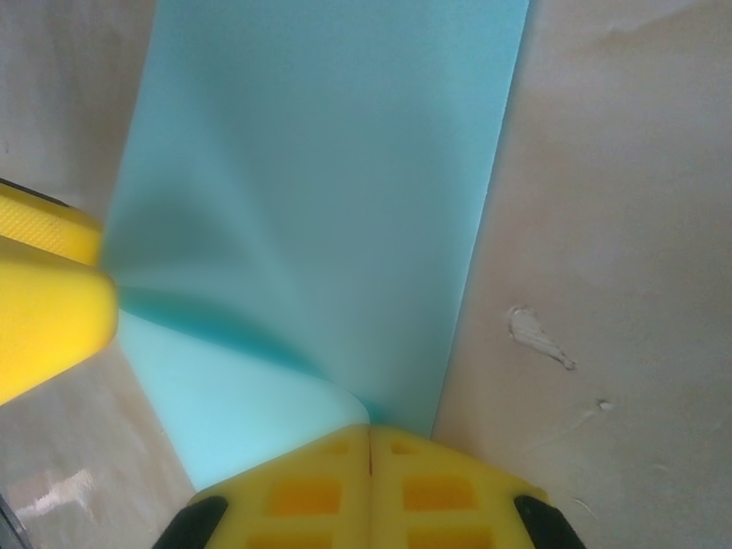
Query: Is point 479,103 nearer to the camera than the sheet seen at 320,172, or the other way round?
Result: Point 479,103
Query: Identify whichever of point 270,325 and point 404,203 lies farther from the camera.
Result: Point 270,325
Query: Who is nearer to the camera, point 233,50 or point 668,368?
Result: Point 668,368
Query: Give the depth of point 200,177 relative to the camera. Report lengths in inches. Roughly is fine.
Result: 5 inches
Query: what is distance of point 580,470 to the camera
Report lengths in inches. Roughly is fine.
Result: 3 inches
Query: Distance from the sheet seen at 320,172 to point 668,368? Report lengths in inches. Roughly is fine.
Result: 3 inches
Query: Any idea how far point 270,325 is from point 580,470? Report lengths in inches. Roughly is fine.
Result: 3 inches
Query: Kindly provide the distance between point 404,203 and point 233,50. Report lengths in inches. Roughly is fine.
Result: 2 inches
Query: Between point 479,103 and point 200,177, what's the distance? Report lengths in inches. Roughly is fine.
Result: 3 inches
